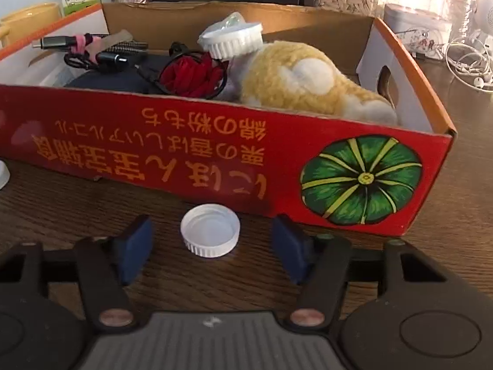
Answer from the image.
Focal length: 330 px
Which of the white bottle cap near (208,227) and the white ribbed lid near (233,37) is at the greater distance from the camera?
The white ribbed lid, I'd say.
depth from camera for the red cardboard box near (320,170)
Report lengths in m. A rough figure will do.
0.14 metres from the camera.
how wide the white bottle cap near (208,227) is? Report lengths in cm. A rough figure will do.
roughly 3 centimetres
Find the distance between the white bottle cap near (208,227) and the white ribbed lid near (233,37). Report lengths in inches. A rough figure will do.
~5 inches
